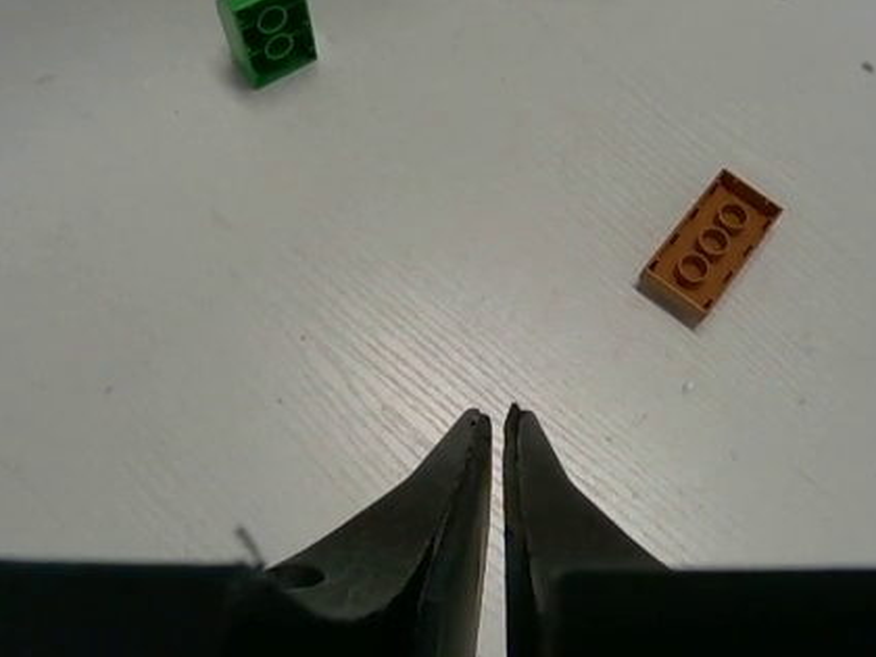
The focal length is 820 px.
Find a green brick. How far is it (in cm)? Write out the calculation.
Pixel: (265, 15)
Endpoints: (230, 47), (310, 11)
Apparent size = √((310 − 230)² + (47 − 11)²) = 88 px
True size ≈ 3.7 cm
Depth = focal length × true size / apparent size = 820 × 3.7 / 88 = 34.5 cm
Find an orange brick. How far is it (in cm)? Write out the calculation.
Pixel: (691, 270)
Endpoints: (678, 225), (739, 269)
Apparent size = √((739 − 678)² + (269 − 225)²) = 75 px
True size ≈ 3.1 cm
Depth = focal length × true size / apparent size = 820 × 3.1 / 75 = 33.9 cm
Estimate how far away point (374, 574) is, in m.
0.08
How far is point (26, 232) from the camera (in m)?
0.32
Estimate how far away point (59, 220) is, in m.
0.32
